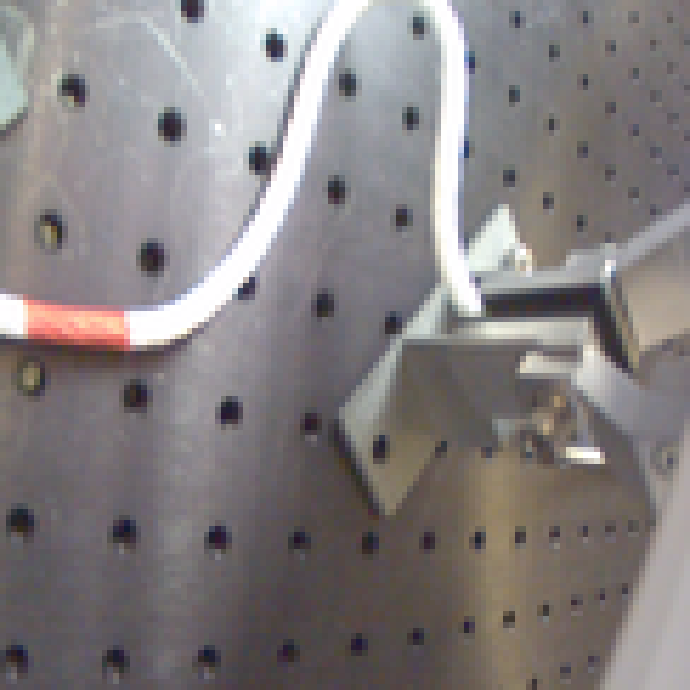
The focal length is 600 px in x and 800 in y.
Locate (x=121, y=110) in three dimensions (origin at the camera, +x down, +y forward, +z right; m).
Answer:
(-0.041, 0.129, -0.052)

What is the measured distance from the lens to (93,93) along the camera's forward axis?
0.408ft

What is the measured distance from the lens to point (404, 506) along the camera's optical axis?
0.184 metres

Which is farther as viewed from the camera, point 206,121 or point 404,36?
point 404,36

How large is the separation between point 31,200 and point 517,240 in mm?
161

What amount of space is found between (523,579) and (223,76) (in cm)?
17.8

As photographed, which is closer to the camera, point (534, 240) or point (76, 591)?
point (76, 591)

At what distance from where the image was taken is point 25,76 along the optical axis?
0.115 m

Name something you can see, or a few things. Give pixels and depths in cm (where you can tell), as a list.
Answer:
- fixture (438, 415): 17.9 cm
- cable (308, 93)

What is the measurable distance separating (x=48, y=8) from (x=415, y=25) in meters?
0.117

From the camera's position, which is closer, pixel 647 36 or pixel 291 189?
pixel 291 189

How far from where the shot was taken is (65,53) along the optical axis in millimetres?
120

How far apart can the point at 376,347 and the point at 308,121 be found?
54 mm

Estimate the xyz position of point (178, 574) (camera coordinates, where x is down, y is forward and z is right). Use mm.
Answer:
(43, 141, -42)

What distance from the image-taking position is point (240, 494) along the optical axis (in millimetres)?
151

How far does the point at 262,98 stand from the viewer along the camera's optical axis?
0.495 ft

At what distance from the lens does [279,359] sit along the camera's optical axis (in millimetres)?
157

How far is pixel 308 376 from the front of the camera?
162mm
